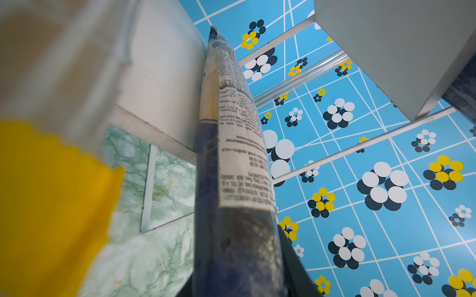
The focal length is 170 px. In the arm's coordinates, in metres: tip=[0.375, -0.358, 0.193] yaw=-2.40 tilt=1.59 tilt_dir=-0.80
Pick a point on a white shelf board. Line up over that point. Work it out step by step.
White shelf board: pixel (165, 77)
Spot straight below the gripper: below the picture
Gap right in the picture ≈ -0.091 m
Gap up in the picture ≈ 0.049 m
Picture right, in the arm's axes = (cos(yaw), sin(yaw)) = (cos(-2.40), sin(-2.40)) = (-0.737, -0.675)
Picture up, in the arm's axes = (-sin(yaw), cos(yaw)) = (0.675, -0.737)
Move = gap right · picture right + gap up · picture up = -0.091 · (-0.737, -0.675) + 0.049 · (0.675, -0.737) = (0.100, 0.025) m
Target = tip + move = (0.375, -0.358) + (0.100, 0.025) = (0.475, -0.333) m
Distance to move = √(0.100² + 0.025²) = 0.103 m
Lined up before the move (within 0.02 m)? 0.103 ≥ 0.02, so no
